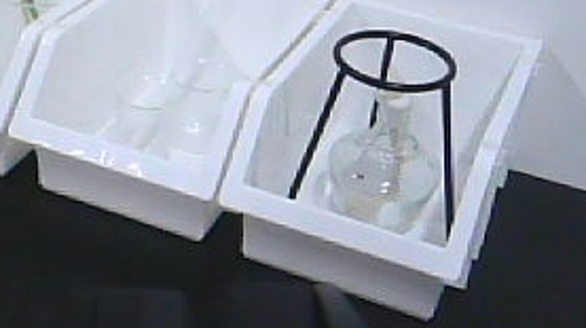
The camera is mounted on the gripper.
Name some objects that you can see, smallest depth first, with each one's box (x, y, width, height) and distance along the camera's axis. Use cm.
white plastic bin: [220, 0, 319, 320], 64.3 cm
round glass flask: [328, 91, 112, 142], 72.4 cm

